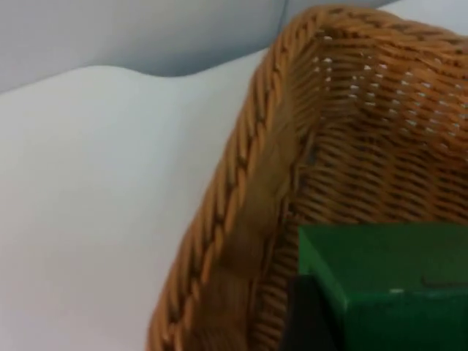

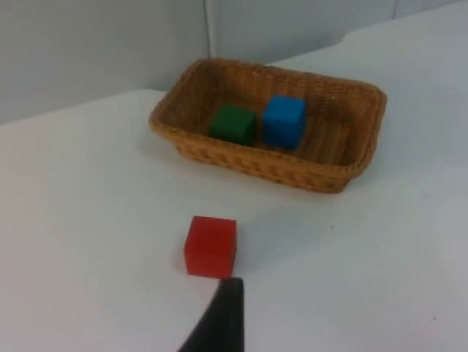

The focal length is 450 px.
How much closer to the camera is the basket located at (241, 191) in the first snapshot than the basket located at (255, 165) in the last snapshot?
411 millimetres

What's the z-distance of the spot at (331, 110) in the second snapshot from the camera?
roughly 670 millimetres

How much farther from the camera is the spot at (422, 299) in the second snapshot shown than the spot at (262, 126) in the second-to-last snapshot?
296 millimetres

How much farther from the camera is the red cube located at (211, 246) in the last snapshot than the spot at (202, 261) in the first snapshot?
313 millimetres

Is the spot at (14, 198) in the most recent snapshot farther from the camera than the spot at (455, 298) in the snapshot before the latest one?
yep

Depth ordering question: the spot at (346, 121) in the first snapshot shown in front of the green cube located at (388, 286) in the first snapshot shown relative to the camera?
nope

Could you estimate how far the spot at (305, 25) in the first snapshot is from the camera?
roughly 203 millimetres

